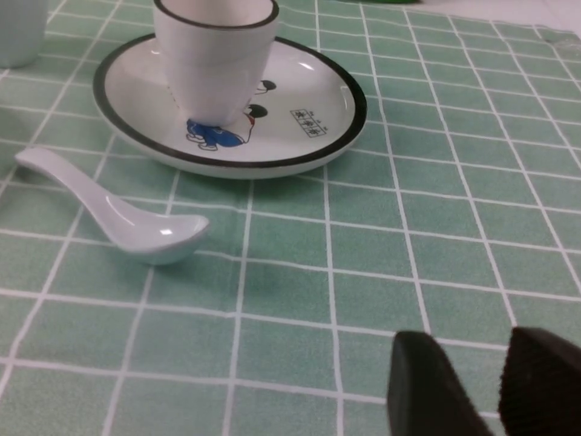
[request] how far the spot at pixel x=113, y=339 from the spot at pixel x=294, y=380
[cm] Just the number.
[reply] 8.7
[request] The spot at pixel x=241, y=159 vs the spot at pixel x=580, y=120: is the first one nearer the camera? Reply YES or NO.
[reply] YES
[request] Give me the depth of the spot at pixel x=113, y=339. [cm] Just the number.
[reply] 25.6
